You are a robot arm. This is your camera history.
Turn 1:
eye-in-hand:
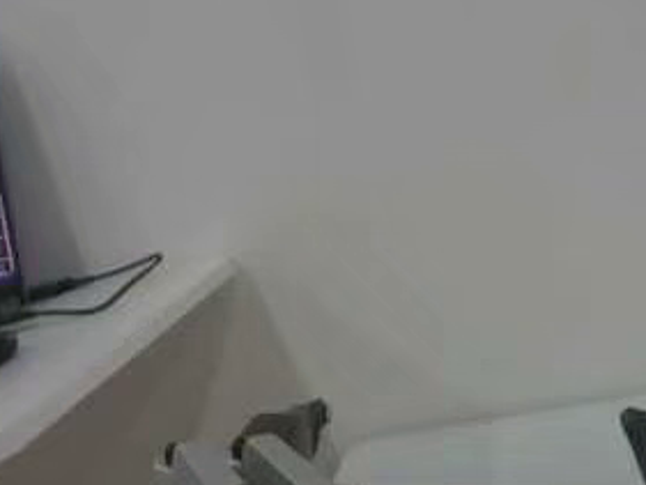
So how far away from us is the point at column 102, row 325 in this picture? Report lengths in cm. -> Roughly 59cm
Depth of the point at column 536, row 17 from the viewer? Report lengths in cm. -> Roughly 63cm
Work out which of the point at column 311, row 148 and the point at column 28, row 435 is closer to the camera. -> The point at column 28, row 435
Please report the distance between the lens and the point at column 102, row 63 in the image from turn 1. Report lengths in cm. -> Roughly 73cm
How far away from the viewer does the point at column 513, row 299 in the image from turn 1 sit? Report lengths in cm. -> Roughly 69cm
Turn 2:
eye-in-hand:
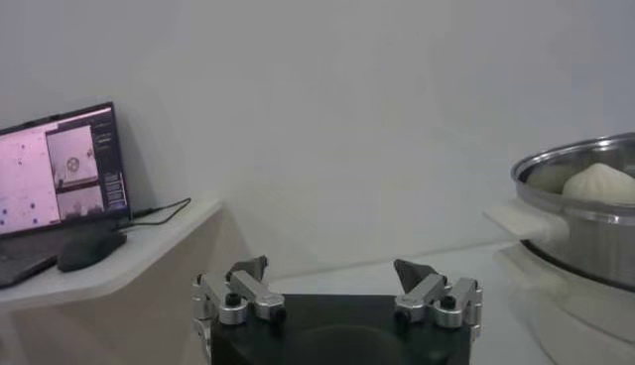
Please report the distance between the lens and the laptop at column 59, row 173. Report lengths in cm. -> Roughly 69cm
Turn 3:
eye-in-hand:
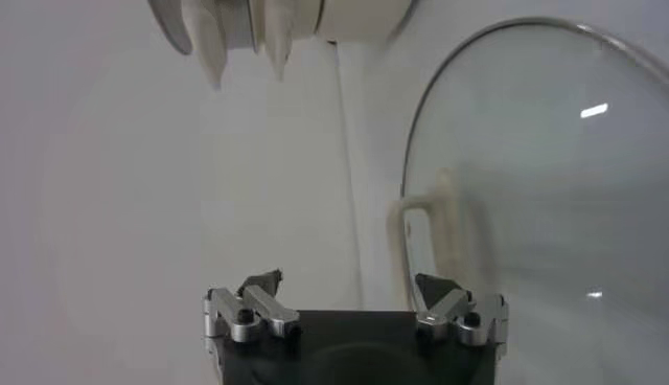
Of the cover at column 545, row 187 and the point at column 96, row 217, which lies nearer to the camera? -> The cover at column 545, row 187
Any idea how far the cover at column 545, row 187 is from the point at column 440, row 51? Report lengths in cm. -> Roughly 13cm
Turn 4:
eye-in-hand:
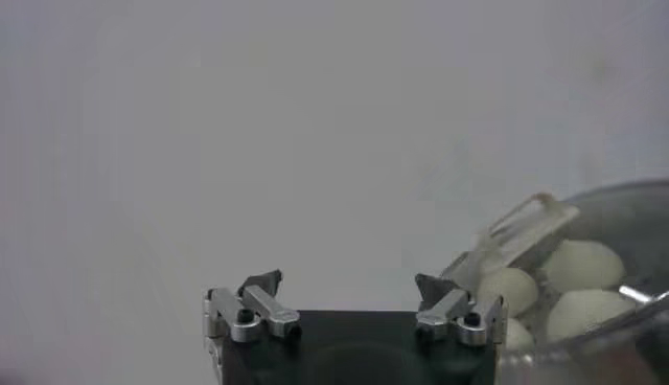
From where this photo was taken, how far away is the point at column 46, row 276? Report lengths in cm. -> Roughly 58cm
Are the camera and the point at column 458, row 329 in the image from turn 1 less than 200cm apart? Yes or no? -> Yes
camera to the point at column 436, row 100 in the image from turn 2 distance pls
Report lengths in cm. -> Roughly 64cm
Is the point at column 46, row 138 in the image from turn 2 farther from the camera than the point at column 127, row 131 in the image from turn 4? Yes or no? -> Yes
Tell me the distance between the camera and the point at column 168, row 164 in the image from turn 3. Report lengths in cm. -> Roughly 59cm
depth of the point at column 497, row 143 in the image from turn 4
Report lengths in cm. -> Roughly 64cm
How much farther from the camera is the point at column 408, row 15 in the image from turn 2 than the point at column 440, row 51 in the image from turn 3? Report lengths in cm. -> 35cm
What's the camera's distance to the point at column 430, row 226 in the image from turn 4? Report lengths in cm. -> Roughly 63cm
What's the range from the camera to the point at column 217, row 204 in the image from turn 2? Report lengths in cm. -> Roughly 69cm
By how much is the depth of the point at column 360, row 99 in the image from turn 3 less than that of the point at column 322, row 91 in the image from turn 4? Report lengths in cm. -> 10cm
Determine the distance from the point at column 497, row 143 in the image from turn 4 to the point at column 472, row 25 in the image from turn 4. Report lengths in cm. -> Roughly 22cm
